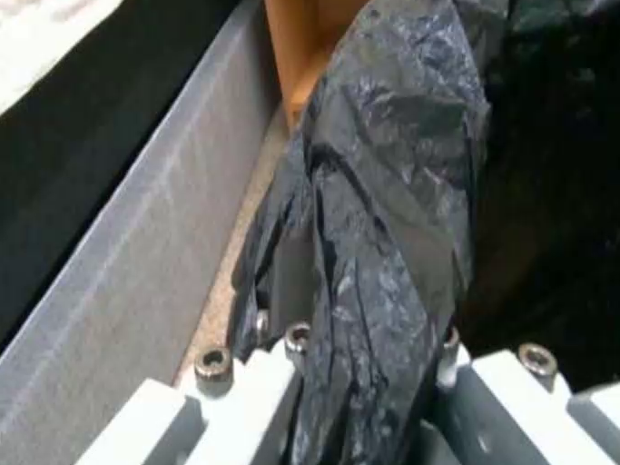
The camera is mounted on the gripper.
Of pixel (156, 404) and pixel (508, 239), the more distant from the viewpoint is pixel (508, 239).
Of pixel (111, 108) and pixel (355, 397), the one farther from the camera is pixel (111, 108).
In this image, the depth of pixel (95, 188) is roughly 48.7 centimeters.
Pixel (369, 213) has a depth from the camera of 10.0 centimeters.
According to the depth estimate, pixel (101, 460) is 7.1 centimeters from the camera.
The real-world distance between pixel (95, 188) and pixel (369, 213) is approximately 46.3 centimeters.
